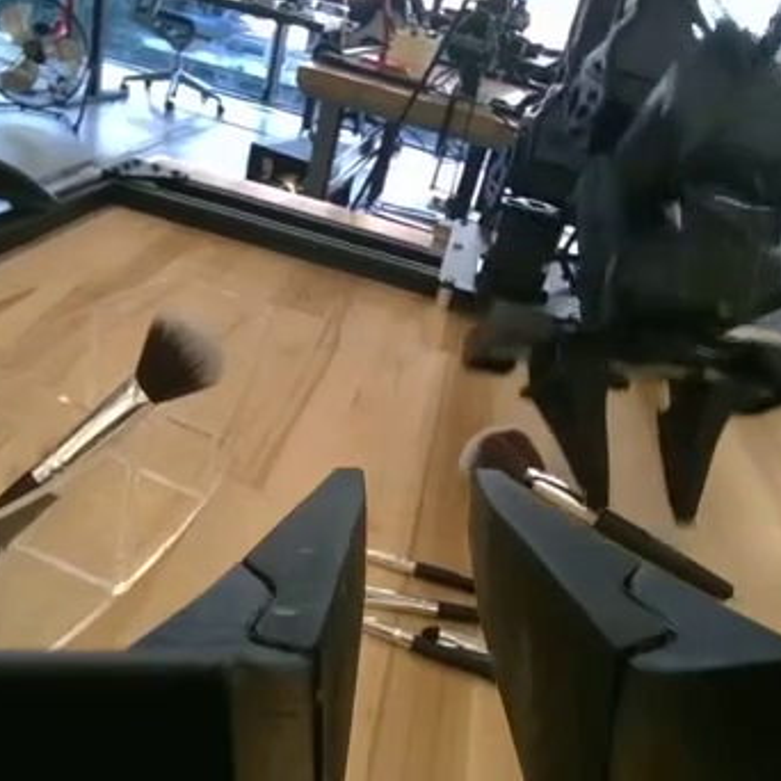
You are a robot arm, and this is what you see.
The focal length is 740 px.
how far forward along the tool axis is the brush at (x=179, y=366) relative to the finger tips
Approx. 13.6 cm.
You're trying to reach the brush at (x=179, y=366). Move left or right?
Left.
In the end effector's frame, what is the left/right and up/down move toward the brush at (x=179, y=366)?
Left: 6.9 cm, down: 2.5 cm.
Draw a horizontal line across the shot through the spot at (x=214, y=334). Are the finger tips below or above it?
Below.
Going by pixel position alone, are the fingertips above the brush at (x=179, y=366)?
No.
